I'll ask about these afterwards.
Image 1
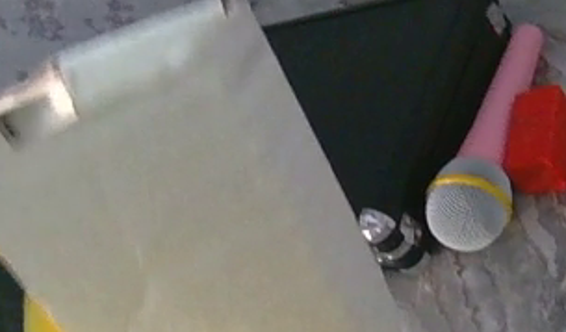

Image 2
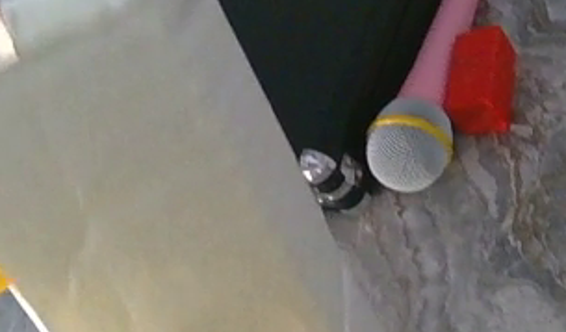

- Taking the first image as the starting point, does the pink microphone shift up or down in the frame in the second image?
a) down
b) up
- b
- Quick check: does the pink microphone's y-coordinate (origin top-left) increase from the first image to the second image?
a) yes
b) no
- b
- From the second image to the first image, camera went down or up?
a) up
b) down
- a
